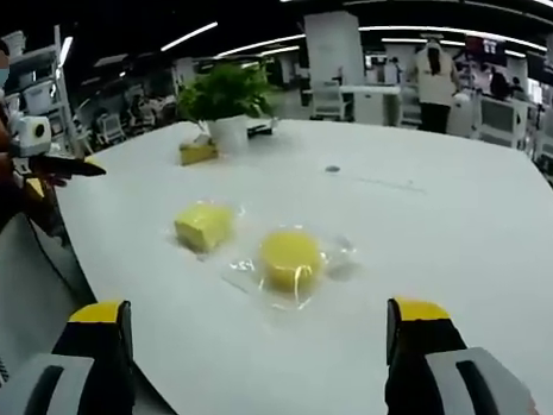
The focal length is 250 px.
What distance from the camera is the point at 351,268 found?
13.03 inches

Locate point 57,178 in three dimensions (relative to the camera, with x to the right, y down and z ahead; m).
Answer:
(-0.380, -0.044, 0.313)

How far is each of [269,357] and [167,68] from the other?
19.558 ft

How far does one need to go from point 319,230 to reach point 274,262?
130 mm

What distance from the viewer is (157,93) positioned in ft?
15.55

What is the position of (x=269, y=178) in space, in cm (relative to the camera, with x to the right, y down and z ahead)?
(-1.8, -7.2, 63.5)

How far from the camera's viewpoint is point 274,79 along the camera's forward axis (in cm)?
506.4

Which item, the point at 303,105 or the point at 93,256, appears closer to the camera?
the point at 93,256

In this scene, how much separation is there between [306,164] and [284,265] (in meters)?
0.44

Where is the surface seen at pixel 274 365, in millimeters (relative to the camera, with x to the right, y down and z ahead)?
(0, 161, 219)

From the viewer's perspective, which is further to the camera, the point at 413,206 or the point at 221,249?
the point at 413,206

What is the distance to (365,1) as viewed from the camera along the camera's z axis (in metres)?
3.56

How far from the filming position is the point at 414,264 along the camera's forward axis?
12.33 inches

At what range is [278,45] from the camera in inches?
187.36

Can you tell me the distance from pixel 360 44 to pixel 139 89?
511.1 centimetres

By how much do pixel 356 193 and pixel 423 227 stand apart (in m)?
0.17

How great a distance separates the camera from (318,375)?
0.20 meters

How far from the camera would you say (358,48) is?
455.9 centimetres

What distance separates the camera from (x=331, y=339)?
240mm

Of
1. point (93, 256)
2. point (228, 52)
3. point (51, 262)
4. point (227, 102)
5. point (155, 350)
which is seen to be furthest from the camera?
point (228, 52)

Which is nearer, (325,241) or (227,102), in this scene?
(325,241)

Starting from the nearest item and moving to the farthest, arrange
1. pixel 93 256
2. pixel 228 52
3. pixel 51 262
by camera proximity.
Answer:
pixel 51 262 < pixel 93 256 < pixel 228 52

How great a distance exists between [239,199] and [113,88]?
5687 mm
